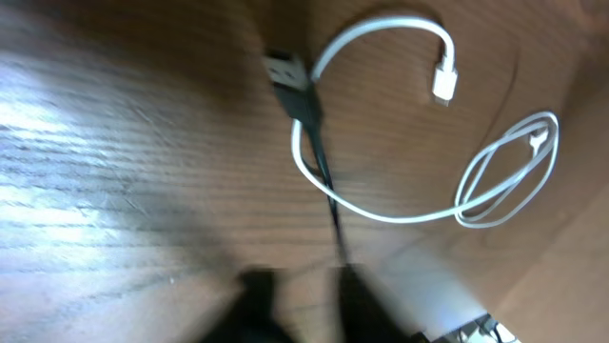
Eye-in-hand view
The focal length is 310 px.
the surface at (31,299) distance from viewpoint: 118 mm.
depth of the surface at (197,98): 108 mm.
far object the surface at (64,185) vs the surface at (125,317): The surface at (125,317).
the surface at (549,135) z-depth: 300 mm.
